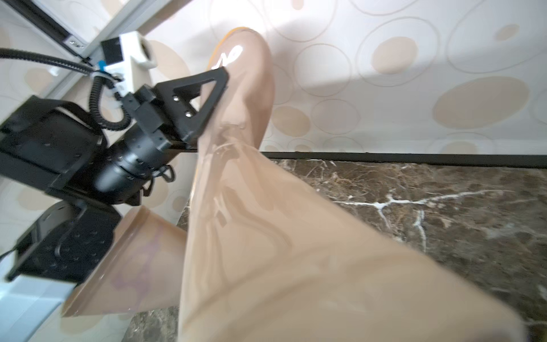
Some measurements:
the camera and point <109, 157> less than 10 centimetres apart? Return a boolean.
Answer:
false
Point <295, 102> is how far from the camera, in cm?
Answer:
Depth: 43.0 centimetres.
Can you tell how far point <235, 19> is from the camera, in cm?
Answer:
It's 31.4 centimetres away.
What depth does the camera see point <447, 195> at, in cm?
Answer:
34.6 centimetres from the camera.
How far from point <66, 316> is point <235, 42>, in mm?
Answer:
About 406 millimetres apart.
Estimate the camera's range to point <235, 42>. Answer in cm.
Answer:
Looks like 22.7 centimetres.
